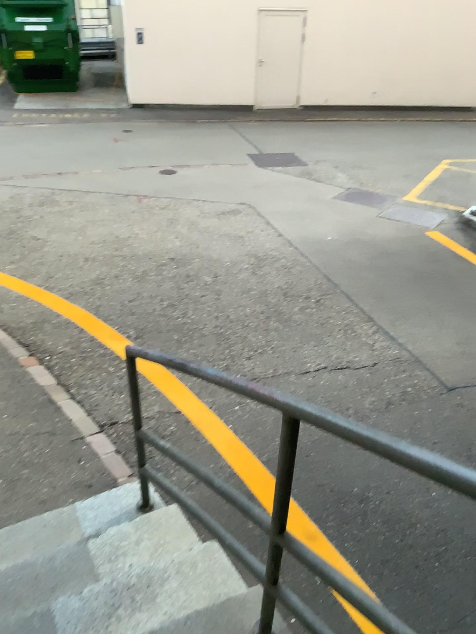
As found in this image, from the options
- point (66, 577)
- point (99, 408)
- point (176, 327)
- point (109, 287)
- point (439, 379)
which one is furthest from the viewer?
point (109, 287)

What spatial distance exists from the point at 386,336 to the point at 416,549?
1880 millimetres

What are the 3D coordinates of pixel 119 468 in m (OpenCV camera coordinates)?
(-0.64, 0.86, 2.87)

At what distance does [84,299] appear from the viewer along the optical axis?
455 centimetres

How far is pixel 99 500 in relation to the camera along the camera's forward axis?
2609mm

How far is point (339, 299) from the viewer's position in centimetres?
462

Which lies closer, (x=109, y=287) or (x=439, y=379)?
(x=439, y=379)

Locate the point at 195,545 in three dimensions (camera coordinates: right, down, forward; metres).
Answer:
(-0.17, 0.98, 2.21)

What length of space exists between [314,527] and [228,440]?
959 millimetres

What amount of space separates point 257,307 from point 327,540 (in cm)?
227

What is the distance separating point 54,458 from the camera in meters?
2.94

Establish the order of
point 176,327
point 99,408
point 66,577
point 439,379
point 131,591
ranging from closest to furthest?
point 131,591
point 66,577
point 99,408
point 439,379
point 176,327

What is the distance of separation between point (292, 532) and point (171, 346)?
1.84 metres

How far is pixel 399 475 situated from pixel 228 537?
145 centimetres

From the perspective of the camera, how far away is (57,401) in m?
3.37

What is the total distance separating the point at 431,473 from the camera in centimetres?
85

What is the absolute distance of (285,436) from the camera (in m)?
1.26

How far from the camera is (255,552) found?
2.37 meters

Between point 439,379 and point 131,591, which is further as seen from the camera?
point 439,379

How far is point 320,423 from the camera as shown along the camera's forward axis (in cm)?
104

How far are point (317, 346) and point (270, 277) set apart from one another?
115 centimetres

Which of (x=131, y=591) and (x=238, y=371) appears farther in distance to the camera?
(x=238, y=371)

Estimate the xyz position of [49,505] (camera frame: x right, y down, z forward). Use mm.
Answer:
(-935, 974, 2627)
